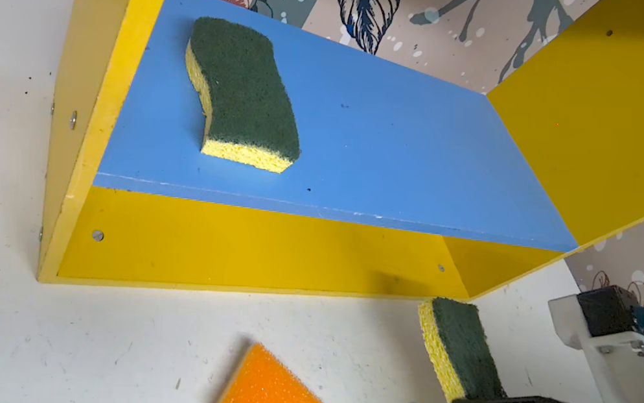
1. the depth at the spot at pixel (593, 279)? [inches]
34.7 in, roughly.
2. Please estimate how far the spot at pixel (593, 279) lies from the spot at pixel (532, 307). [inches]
Roughly 9.2 in.
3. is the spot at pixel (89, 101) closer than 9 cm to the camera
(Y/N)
N.
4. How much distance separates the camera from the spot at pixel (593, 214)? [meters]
The depth is 0.523 m.
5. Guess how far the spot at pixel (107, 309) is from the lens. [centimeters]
Somewhere near 32.4 cm.
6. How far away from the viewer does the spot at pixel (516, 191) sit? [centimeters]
Approximately 51.7 cm.
